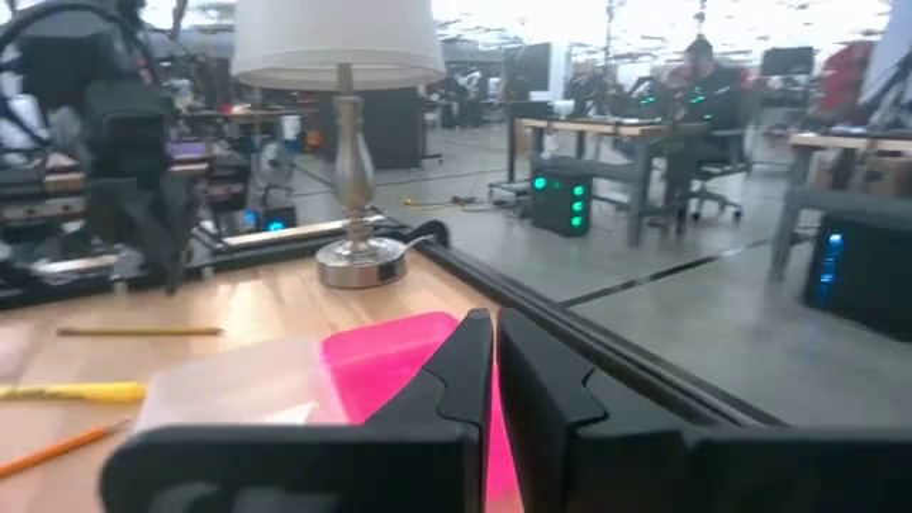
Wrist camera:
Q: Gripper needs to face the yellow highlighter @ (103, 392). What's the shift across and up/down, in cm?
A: 31.8 centimetres to the left / 19.6 centimetres down
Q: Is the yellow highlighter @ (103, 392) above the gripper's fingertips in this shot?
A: no
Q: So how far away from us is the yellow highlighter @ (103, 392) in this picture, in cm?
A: 39.8 centimetres
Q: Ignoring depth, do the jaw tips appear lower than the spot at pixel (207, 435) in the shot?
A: no
